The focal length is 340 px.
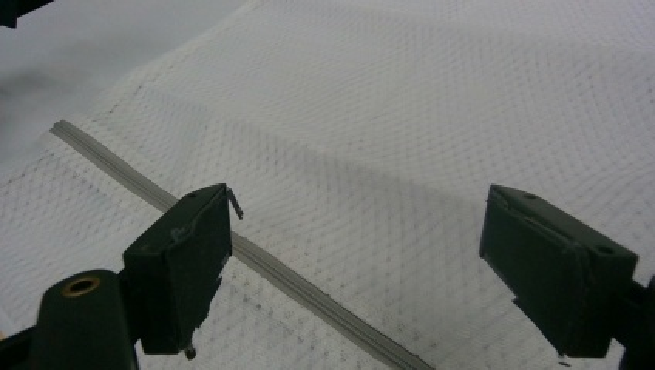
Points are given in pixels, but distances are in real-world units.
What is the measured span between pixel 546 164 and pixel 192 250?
0.19 meters

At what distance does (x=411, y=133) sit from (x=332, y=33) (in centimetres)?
13.2

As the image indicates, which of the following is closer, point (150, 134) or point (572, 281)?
point (572, 281)

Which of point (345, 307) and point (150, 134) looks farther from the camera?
point (150, 134)

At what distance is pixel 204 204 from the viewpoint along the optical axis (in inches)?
3.35

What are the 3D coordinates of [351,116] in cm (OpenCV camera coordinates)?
(1.7, -4.7, 22.6)

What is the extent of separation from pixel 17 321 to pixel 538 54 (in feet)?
1.16

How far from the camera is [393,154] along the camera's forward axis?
0.20 metres

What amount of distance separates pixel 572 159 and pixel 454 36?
13.1 centimetres

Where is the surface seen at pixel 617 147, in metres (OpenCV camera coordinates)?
(0.166, -0.022, 0.190)

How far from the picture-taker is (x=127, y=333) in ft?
0.18

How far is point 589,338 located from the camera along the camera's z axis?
6.7 cm

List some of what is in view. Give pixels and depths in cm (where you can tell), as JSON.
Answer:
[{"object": "mesh", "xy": [400, 139]}, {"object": "zipper", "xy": [269, 267], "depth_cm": 16.8}]

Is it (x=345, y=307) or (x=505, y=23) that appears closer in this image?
(x=345, y=307)

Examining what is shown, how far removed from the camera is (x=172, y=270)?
6.7 centimetres

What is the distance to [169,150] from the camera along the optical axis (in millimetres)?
227

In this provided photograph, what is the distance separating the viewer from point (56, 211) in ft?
0.68

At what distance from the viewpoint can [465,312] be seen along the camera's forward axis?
0.480ft
